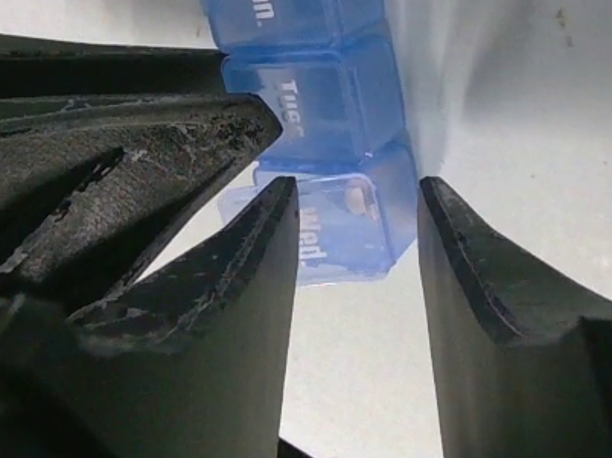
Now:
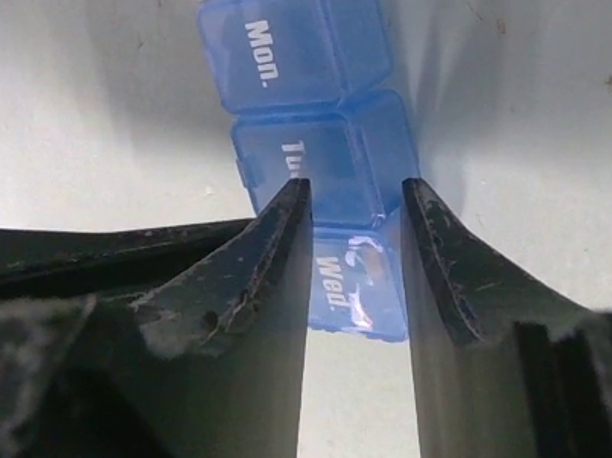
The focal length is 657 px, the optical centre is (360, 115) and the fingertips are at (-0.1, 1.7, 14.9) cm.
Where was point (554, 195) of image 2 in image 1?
[510, 126]
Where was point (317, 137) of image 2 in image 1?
[309, 77]
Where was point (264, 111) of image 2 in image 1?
[257, 50]
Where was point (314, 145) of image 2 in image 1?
[306, 85]
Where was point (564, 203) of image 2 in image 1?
[519, 133]
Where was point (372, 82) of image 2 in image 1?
[365, 26]
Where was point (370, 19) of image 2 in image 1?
out of view
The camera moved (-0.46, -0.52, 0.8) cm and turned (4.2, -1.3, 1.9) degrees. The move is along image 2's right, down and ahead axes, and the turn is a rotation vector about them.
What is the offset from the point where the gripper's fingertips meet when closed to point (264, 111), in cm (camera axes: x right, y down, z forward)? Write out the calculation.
In image 1: (257, 50)
Lens distortion: small
With the camera's turn undone = (257, 50) rotated by (-4.2, 1.3, -1.9) degrees = (271, 102)
Disparity in y = 102 - 111 = -9 px, too small to triangulate
Depth ≈ 15.3 cm
Right of the camera = (x - centre x) * depth / focal length = (264 - 360) * 15.3 / 657 = -2.2 cm
Down from the camera = (y - centre y) * depth / focal length = (111 - 115) * 15.3 / 657 = -0.1 cm
Offset = (right, down, depth) - fingertips = (-2.2, -0.1, 15.3) - (-0.1, 1.7, 14.9) = (-2.1, -1.8, 0.4) cm
Would the fingertips close on that exact spot? no
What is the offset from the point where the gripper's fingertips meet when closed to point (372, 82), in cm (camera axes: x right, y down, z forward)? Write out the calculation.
In image 1: (365, 26)
Lens distortion: small
With the camera's turn undone = (365, 26) rotated by (-4.2, 1.3, -1.9) degrees = (378, 74)
Disparity in y = 74 - 82 = -8 px, too small to triangulate
Depth ≈ 14.5 cm
Right of the camera = (x - centre x) * depth / focal length = (372 - 360) * 14.5 / 657 = 0.3 cm
Down from the camera = (y - centre y) * depth / focal length = (82 - 115) * 14.5 / 657 = -0.7 cm
Offset = (right, down, depth) - fingertips = (0.3, -0.7, 14.5) - (-0.1, 1.7, 14.9) = (0.4, -2.4, -0.4) cm
Would the fingertips close on that exact spot? no
